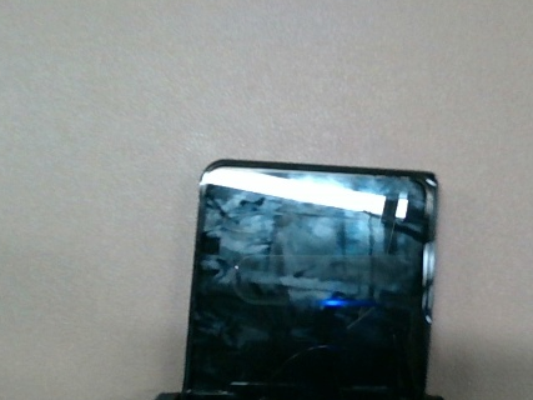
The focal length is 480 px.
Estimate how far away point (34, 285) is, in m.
0.156
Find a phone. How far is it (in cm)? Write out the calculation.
Pixel: (303, 398)
Endpoints: (188, 345), (426, 360)
Apparent size = √((426 − 188)² + (360 − 345)²) = 238 px
Real size ≈ 7.0 cm
Depth = focal length × real size / apparent size = 480 × 7.0 / 238 = 14.1 cm
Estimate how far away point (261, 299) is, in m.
0.142
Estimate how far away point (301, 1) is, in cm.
16.0
